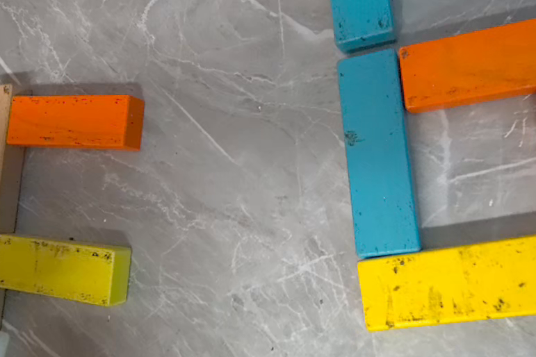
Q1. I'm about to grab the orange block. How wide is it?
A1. Around 3.0cm

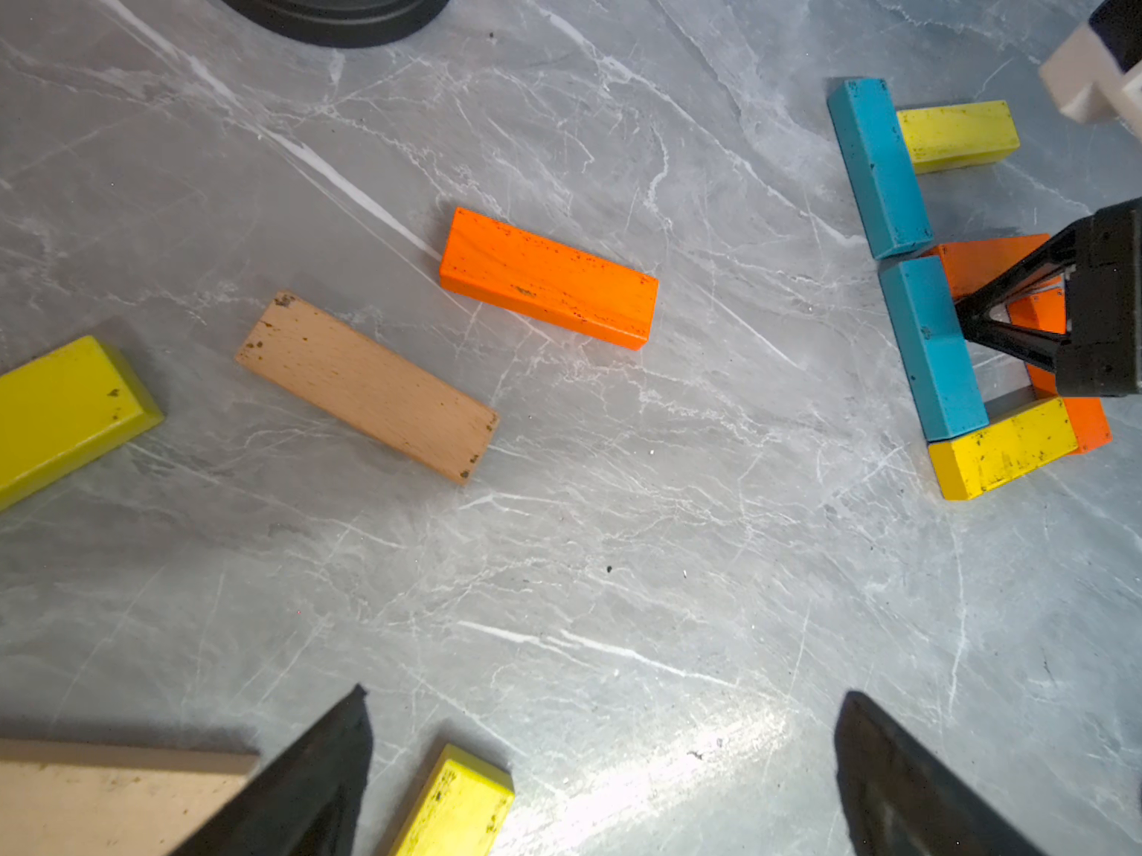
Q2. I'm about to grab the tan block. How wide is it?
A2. Around 2.9cm

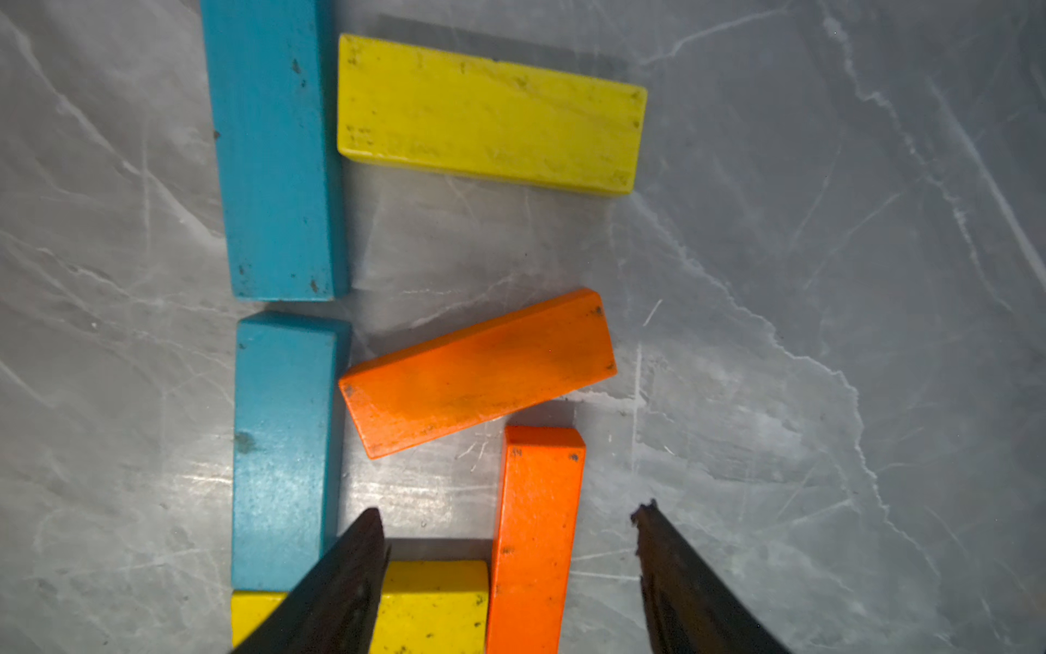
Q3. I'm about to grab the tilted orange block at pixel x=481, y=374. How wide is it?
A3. Around 3.1cm

